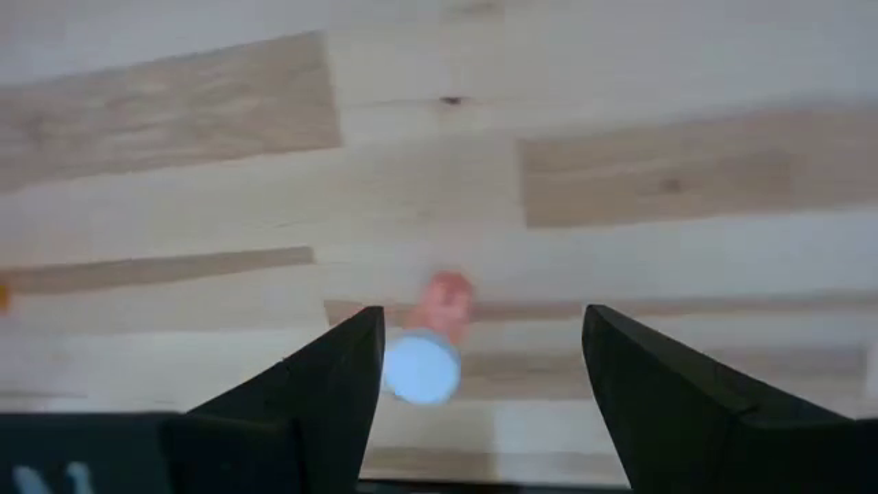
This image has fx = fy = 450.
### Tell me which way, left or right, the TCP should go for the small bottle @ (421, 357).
Left

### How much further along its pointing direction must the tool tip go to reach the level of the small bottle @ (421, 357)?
0.028 metres

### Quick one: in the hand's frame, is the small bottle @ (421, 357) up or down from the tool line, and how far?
Down by 0.028 metres

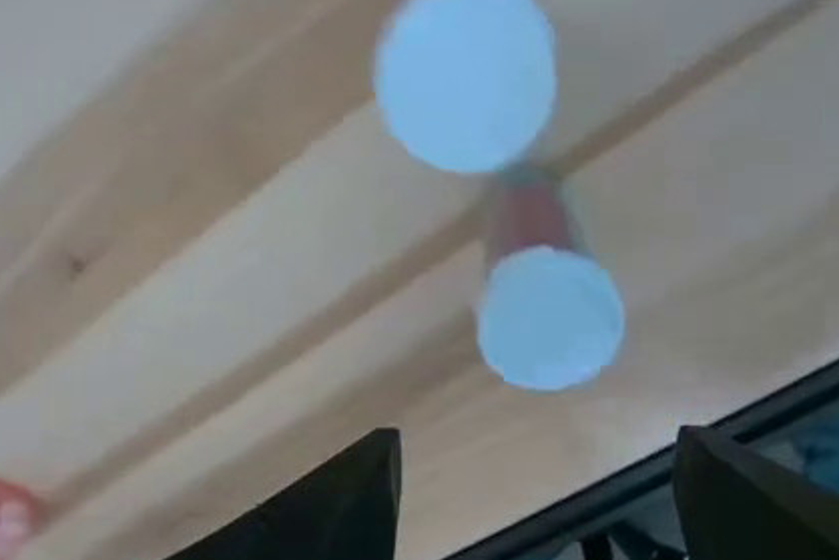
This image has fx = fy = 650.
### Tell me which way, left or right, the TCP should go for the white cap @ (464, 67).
Left

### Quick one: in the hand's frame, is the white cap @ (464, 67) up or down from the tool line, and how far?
Up by 0.060 metres

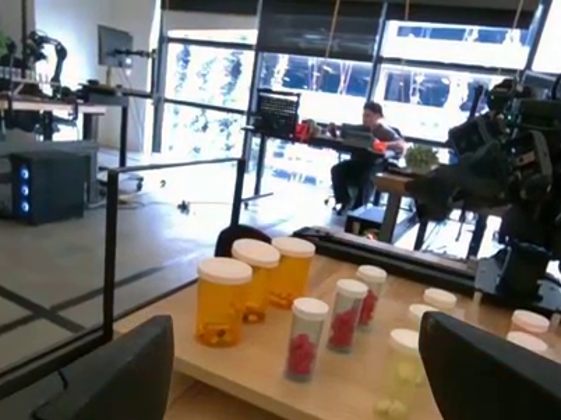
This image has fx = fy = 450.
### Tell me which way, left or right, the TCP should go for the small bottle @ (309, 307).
Right

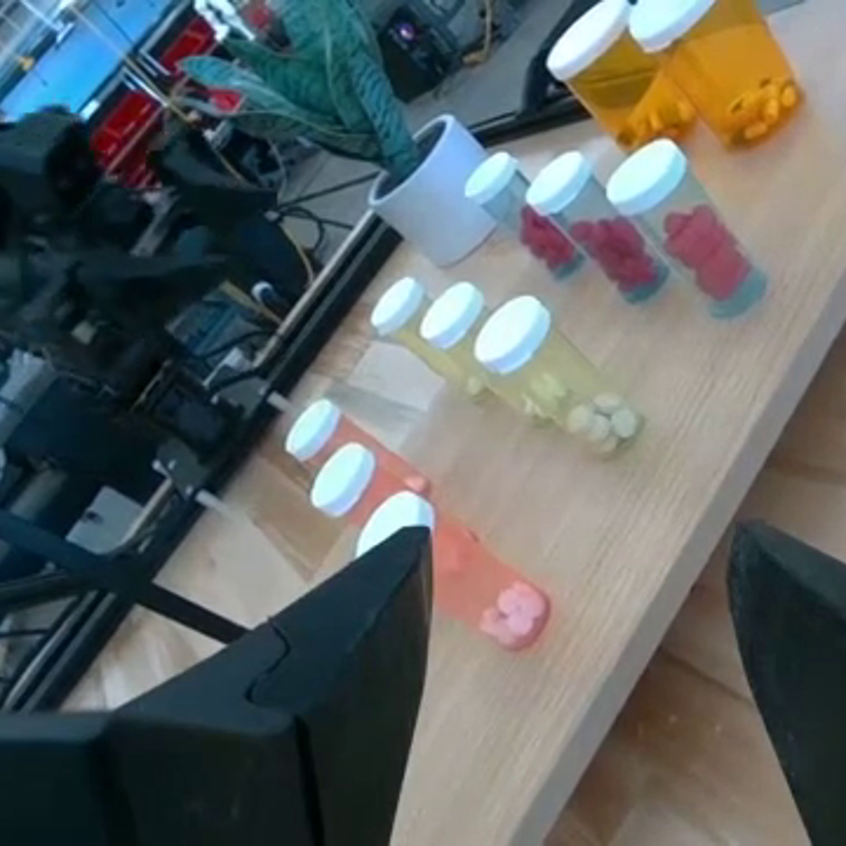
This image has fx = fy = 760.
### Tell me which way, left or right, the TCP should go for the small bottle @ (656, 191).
Right

